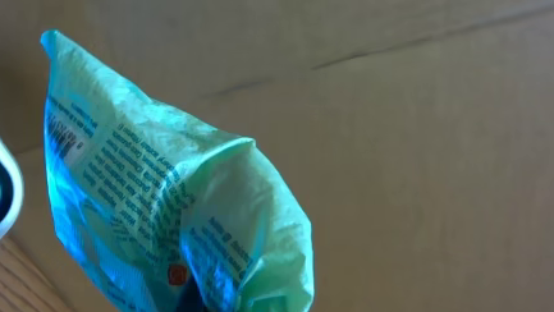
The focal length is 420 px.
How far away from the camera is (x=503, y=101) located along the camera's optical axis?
0.239 meters

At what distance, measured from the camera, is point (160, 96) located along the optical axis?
0.749ft

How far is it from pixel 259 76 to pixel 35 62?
0.124 m

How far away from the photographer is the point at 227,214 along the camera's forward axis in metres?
0.085

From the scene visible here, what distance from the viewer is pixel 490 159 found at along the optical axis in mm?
261

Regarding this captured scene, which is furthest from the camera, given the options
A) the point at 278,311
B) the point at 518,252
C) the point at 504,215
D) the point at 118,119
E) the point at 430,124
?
the point at 518,252

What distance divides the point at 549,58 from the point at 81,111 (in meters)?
0.227

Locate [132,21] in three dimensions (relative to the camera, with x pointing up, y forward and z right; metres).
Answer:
(0.069, 0.203, -0.074)

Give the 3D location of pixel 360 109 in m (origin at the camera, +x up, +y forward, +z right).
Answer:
(0.026, 0.238, 0.045)

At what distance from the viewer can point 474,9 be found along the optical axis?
20.9cm

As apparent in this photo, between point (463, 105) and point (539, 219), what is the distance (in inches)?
4.21

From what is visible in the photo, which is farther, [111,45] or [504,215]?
[504,215]

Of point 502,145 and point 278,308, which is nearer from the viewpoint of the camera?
point 278,308

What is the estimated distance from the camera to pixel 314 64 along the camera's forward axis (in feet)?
0.728

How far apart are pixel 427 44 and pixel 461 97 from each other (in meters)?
0.039

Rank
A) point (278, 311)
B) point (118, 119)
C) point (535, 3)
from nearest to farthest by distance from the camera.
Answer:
1. point (278, 311)
2. point (118, 119)
3. point (535, 3)

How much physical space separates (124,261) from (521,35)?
0.706ft

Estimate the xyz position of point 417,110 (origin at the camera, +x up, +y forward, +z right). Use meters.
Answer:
(0.025, 0.240, 0.077)

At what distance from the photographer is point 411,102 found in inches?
9.35

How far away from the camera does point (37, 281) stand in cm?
27.6

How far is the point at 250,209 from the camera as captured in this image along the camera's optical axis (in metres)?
0.085

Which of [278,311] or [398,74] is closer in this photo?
[278,311]
